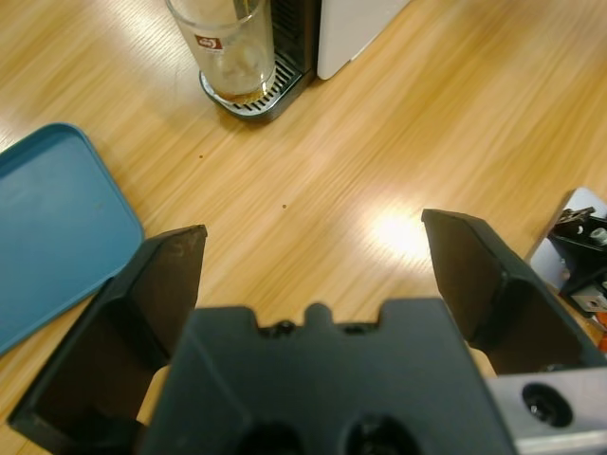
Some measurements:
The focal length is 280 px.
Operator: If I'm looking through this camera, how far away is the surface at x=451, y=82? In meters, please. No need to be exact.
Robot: approximately 0.31 m
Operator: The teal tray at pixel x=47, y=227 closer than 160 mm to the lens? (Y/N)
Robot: N
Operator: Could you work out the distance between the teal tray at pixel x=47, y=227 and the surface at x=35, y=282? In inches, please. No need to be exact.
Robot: approximately 2 in
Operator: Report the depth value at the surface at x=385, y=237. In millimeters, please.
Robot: approximately 277 mm
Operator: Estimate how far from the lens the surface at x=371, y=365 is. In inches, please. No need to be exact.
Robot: approximately 2 in
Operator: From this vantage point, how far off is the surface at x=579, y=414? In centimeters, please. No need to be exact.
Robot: approximately 4 cm
